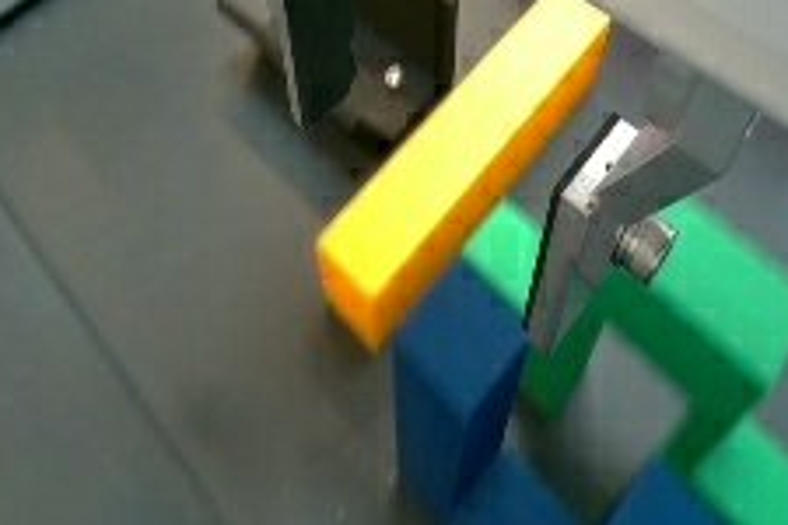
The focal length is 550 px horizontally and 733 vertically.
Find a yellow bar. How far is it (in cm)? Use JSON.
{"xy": [379, 257], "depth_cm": 25.1}
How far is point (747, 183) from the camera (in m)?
0.311
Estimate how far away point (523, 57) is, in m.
0.302
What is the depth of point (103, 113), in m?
0.349
